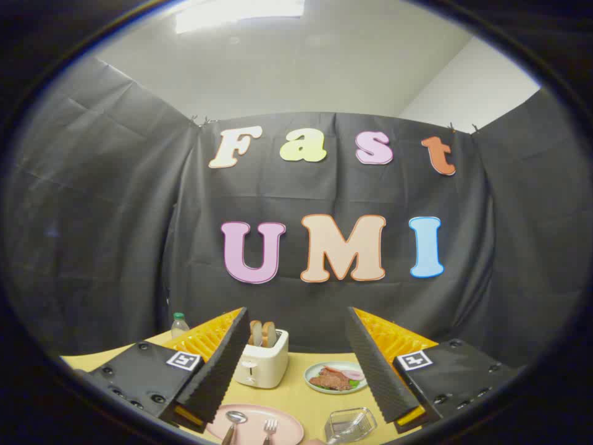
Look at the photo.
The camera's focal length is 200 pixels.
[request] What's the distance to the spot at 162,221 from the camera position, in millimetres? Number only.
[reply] 886
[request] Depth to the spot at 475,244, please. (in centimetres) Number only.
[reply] 68.8
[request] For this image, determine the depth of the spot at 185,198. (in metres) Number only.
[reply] 0.949
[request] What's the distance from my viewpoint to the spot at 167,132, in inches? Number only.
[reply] 36.4
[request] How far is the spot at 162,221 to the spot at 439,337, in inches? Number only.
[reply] 59.7
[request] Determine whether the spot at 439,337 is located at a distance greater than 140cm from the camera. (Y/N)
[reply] N
